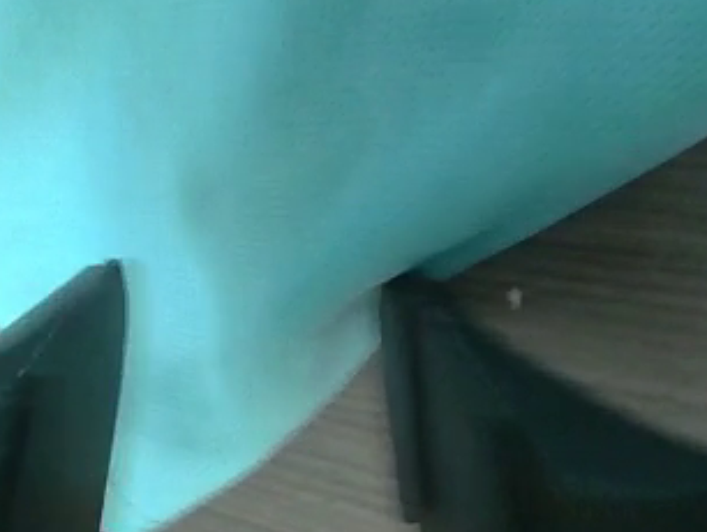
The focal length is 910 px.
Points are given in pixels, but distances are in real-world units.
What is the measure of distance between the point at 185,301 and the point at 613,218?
0.079 m

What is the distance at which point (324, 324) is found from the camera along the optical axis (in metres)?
0.155

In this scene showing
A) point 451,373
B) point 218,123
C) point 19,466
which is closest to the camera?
point 19,466

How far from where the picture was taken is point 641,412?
0.139m

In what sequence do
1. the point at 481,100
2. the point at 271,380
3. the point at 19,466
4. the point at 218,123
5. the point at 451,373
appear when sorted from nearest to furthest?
the point at 19,466 < the point at 451,373 < the point at 481,100 < the point at 218,123 < the point at 271,380

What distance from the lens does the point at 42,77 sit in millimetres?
159

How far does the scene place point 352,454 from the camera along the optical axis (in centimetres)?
9.3

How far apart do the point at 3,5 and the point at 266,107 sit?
0.055 meters

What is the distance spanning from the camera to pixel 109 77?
0.153 m

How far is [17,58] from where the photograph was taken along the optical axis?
15.8 cm

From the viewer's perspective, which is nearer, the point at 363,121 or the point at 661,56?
the point at 661,56

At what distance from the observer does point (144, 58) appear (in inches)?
5.84

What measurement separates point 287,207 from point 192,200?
0.067 feet

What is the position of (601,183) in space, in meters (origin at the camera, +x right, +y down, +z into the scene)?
(0.033, -0.011, 0.123)

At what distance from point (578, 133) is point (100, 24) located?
81mm

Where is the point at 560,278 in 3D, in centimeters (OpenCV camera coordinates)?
(3.0, 0.2, 13.5)

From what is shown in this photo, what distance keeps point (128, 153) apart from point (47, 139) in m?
0.019

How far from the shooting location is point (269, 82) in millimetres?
138

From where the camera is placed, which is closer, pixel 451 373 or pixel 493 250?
pixel 451 373

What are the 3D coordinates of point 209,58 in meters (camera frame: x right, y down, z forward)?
(-0.023, -0.033, 0.142)

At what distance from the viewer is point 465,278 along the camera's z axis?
14.4 centimetres

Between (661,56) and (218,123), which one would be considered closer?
(661,56)

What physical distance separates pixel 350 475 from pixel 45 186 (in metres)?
0.106
